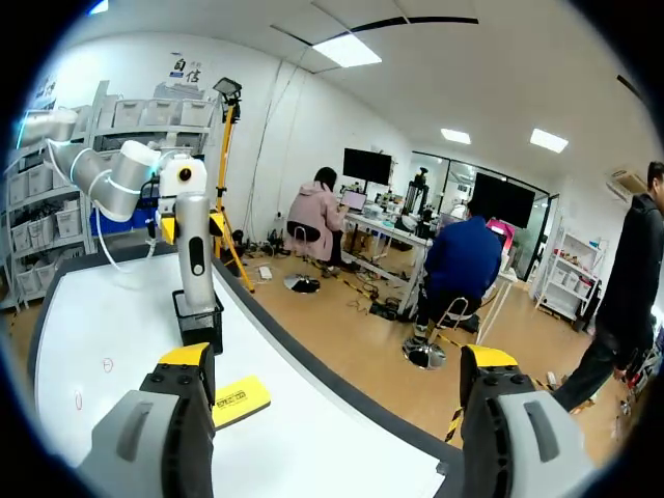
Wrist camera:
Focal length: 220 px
* **distance camera to pixel (x=303, y=151):** 293 cm.
* **pixel (x=480, y=191) camera range:** 165 cm.
* **camera-to-pixel (x=399, y=348) distance:** 153 cm.
* **pixel (x=300, y=364) or pixel (x=441, y=187) farther away:** Pixel (x=441, y=187).
* **distance from camera to pixel (x=343, y=321):** 176 cm.
* **pixel (x=433, y=185) depth:** 526 cm.
